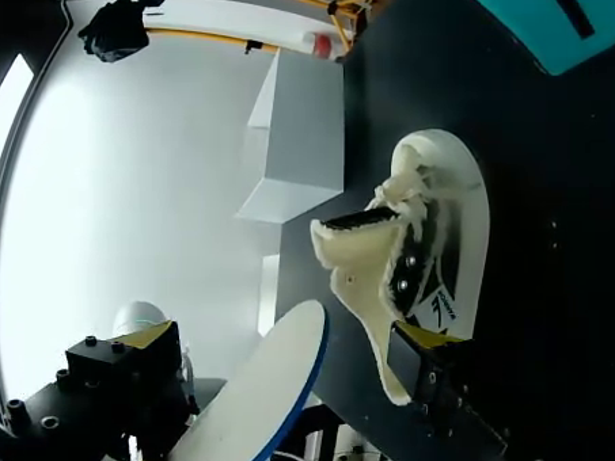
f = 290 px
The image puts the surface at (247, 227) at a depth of 165 cm.
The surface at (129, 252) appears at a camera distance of 139 cm.
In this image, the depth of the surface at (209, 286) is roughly 154 cm.
